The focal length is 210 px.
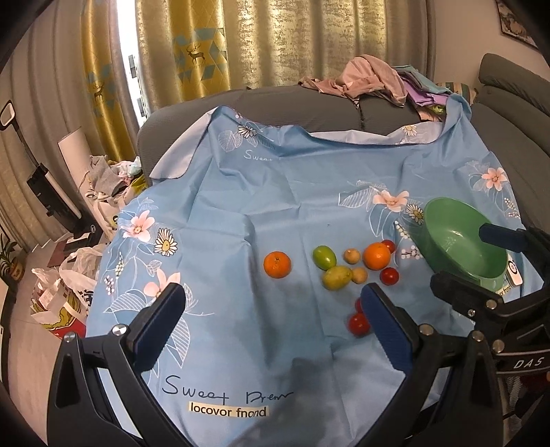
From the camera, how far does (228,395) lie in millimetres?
191

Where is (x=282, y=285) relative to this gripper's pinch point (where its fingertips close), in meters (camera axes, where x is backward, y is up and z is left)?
(-0.184, -0.059, -0.010)

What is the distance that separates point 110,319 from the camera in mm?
253

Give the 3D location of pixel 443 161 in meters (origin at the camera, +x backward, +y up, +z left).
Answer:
(-0.582, 0.239, -0.633)

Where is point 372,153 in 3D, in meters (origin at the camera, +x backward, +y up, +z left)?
(-0.613, 0.234, -0.319)

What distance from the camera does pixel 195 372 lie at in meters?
0.212

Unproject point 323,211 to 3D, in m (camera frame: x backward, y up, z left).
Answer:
(-0.414, 0.025, -0.096)

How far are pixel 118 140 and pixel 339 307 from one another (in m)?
1.235

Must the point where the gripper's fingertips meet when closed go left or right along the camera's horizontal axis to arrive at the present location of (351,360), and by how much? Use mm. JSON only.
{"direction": "right", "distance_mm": 88}

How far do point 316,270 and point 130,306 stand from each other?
1.070 ft

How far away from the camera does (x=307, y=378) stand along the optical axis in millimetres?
188

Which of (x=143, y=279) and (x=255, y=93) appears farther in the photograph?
(x=255, y=93)

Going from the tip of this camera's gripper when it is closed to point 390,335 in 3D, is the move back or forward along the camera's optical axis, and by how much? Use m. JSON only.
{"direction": "back", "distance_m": 0.058}

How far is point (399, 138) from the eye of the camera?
593mm

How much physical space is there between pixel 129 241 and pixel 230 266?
0.238 meters

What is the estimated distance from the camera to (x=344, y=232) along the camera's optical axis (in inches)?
15.31

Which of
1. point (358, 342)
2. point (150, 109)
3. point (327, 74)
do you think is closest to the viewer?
point (358, 342)

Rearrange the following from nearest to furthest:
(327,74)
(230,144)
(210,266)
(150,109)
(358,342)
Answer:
(358,342), (210,266), (230,144), (150,109), (327,74)

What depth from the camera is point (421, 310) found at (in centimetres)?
23.1

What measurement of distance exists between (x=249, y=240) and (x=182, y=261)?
130 mm

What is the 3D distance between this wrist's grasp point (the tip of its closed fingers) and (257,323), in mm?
147

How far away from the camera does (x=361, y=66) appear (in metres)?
0.560

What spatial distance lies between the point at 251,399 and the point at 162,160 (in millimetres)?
635

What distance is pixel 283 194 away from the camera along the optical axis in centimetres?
43.1

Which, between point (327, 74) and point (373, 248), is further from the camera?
point (327, 74)

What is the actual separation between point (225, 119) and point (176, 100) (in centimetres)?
55.1
